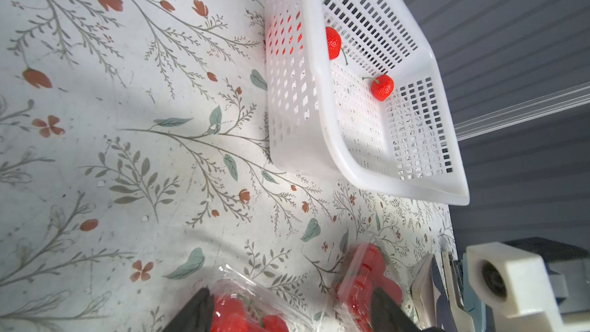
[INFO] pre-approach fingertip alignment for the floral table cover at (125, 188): Left: 10.3 centimetres; up: 1.3 centimetres.
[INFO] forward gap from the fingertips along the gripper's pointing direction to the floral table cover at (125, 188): 6.1 centimetres.
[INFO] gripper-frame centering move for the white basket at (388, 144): Right: 18.4 centimetres; down: 6.5 centimetres.
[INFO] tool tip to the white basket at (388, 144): 38.7 centimetres.
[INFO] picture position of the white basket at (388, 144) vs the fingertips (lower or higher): Higher.
